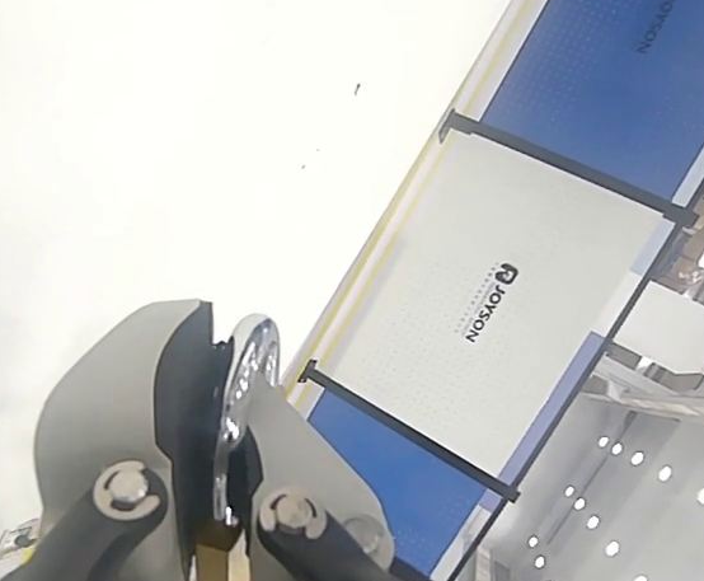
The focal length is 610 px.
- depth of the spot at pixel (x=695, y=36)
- around 289.6 cm
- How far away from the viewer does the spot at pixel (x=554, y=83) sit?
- around 305.3 cm
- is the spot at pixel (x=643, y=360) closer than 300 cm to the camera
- no
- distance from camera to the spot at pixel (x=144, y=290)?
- around 31.0 cm
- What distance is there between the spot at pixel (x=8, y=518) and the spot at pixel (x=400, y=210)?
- around 294.3 cm
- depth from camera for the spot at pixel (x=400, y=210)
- around 317.3 cm
